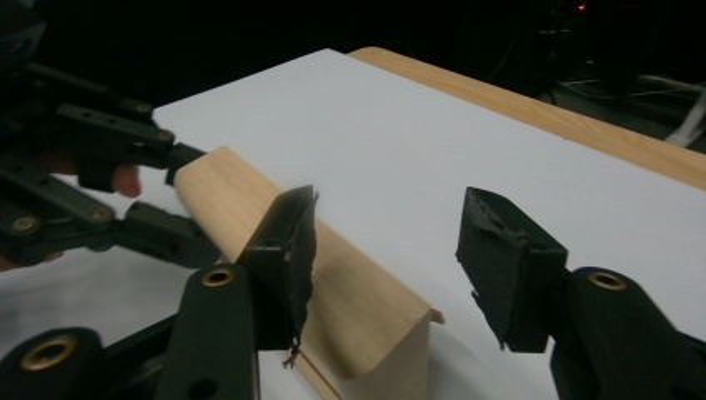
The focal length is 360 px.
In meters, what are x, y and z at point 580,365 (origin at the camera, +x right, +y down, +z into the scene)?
(0.039, 0.028, 0.062)

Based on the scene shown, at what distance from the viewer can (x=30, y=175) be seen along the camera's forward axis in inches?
5.35

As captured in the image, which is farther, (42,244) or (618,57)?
(618,57)

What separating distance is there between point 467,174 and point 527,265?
0.894ft

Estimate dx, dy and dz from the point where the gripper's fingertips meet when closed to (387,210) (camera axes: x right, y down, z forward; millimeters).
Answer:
(21, 0, 190)

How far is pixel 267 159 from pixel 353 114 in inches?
4.79

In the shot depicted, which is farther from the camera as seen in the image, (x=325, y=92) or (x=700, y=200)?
(x=325, y=92)

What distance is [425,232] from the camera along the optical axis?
281 mm

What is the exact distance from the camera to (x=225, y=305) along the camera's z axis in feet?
0.20

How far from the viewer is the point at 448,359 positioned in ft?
0.68

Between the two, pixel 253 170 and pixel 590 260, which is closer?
pixel 253 170

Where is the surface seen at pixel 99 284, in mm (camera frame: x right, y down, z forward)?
(-186, 61, 265)

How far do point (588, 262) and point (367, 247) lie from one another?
0.508 feet

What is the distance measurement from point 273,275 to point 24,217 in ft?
0.38

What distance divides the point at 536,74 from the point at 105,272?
1.71 metres

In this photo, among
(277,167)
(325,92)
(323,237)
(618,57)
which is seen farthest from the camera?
(618,57)

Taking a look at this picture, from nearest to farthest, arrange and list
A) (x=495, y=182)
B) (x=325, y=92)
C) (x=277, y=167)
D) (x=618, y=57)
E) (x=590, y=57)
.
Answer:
(x=495, y=182) < (x=277, y=167) < (x=325, y=92) < (x=618, y=57) < (x=590, y=57)

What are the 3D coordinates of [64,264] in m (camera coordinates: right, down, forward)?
(-0.225, 0.049, 0.281)

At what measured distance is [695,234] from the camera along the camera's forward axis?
0.26 m

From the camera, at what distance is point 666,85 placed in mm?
1518

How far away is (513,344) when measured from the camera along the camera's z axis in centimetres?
7.7

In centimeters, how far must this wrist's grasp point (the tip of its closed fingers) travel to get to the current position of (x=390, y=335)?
3.2

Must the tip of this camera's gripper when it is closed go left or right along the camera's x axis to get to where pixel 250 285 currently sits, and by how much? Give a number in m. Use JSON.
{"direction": "left", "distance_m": 0.028}

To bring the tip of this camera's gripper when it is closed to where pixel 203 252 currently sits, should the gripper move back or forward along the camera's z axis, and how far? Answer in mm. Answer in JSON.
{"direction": "forward", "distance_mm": 40}

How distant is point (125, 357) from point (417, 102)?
42.1cm

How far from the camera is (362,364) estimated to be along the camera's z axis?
100 mm

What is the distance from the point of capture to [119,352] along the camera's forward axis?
0.197ft
